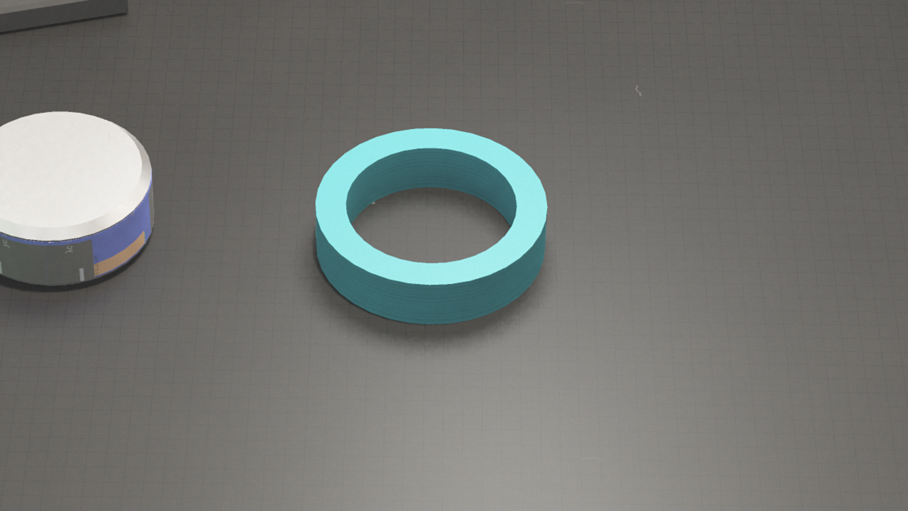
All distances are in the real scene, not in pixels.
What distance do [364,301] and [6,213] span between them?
161 millimetres

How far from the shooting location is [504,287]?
142.7cm

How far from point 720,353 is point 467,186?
14.9 centimetres

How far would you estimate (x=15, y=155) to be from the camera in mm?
1450

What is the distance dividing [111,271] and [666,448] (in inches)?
10.27

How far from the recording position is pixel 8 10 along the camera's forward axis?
1.558m

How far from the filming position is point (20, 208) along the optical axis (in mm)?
1425

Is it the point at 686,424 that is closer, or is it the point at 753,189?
the point at 686,424

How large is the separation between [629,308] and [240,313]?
171 mm

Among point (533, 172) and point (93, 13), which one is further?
point (93, 13)

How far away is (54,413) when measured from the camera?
138.4cm

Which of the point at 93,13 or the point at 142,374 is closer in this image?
the point at 142,374

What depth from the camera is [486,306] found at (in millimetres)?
1428

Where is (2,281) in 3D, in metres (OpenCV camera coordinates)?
(-0.200, 0.011, 1.442)

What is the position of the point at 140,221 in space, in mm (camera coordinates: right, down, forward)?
(-139, -15, 1441)

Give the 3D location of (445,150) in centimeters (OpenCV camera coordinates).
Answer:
(-0.4, -4.8, 147.5)

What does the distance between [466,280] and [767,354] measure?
135 mm

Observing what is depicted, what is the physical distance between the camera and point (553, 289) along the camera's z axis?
1.444 metres

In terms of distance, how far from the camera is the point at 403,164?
147.9 cm

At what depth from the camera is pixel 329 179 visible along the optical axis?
4.784 feet

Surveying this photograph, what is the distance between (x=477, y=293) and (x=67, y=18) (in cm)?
27.9
